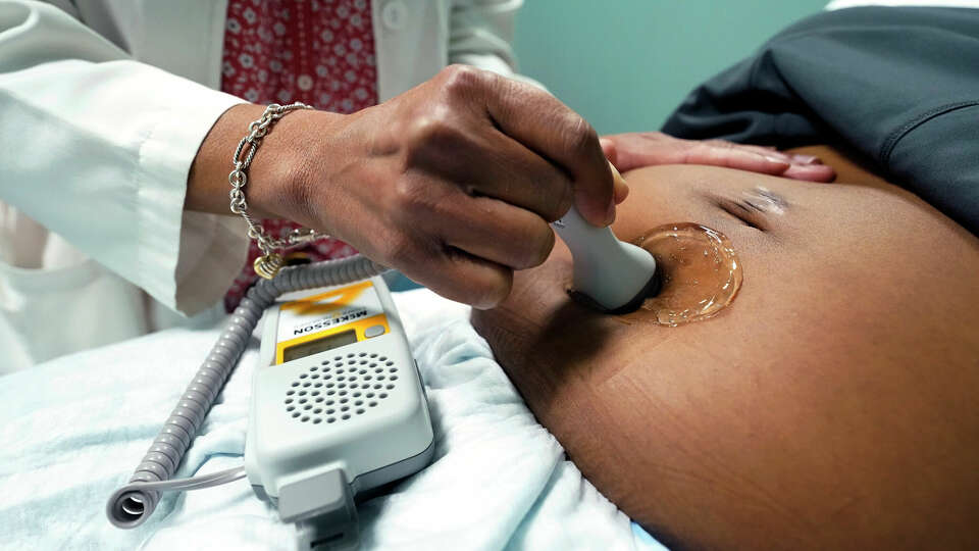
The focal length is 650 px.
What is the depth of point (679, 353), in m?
0.279
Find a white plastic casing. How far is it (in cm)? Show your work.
Location: (339, 437)
Edge pixels: (245, 447), (418, 376)
Size in pixels = sqrt((418 - 245)^2 + (447 - 376)^2) = 187 px
Real size ≈ 7.8 cm
Distance from the camera = focal length * real size / size in pixels = 650 * 7.8 / 187 = 27.1 cm
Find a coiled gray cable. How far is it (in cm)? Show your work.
Location: (213, 382)
Edge pixels: (109, 520), (356, 255)
Size in pixels = sqrt((356 - 109)^2 + (520 - 255)^2) = 362 px
Real size ≈ 19.2 cm
Distance from the camera = focal length * real size / size in pixels = 650 * 19.2 / 362 = 34.5 cm
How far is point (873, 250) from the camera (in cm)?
29.8
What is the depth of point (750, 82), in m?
0.459
